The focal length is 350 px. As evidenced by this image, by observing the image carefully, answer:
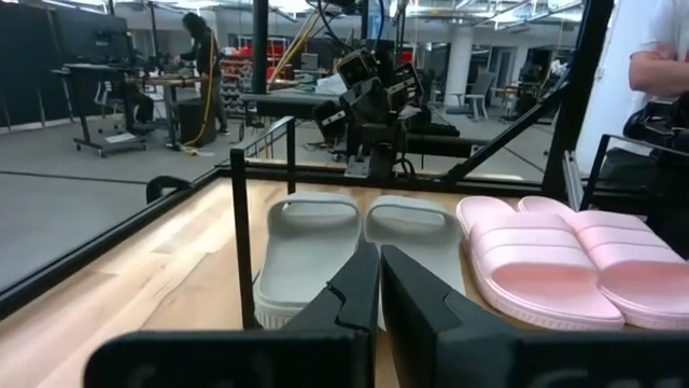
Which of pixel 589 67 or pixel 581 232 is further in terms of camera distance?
pixel 589 67

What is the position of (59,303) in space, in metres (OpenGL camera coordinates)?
(-0.334, -0.123, -0.399)

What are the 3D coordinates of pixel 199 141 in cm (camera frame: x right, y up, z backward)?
(-153.4, 57.5, -360.0)

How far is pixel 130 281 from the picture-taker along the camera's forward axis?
44.0 cm

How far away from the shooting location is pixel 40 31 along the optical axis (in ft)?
11.557

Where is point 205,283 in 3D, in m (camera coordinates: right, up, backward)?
(-0.180, -0.110, -0.439)

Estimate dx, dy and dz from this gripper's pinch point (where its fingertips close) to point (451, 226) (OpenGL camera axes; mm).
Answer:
(103, -13, -271)

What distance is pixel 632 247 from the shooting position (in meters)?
0.314

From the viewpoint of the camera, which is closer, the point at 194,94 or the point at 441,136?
the point at 441,136

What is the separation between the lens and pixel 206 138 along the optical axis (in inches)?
144.19

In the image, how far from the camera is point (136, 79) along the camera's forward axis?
3.716 m

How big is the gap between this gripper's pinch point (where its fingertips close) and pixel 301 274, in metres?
0.221

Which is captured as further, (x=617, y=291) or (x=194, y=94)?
(x=194, y=94)

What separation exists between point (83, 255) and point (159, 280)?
126mm

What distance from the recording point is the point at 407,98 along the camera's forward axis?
71.6cm

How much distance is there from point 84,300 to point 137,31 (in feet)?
14.337

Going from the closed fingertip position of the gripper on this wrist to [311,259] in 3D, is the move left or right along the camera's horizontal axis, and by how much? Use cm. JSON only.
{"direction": "left", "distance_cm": 4.5}

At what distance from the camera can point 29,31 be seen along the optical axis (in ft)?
11.407

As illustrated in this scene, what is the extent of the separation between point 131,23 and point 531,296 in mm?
4691

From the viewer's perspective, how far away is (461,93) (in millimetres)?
3755

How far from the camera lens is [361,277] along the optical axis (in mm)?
79

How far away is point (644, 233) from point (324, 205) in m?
0.330

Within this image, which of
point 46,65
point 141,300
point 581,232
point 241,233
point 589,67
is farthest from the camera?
point 46,65

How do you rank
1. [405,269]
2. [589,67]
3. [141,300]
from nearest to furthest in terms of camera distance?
[405,269], [141,300], [589,67]

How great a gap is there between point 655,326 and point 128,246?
0.629 meters

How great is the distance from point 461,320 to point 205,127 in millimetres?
3942

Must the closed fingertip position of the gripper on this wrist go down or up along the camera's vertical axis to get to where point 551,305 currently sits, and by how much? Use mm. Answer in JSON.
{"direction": "down", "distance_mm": 75}
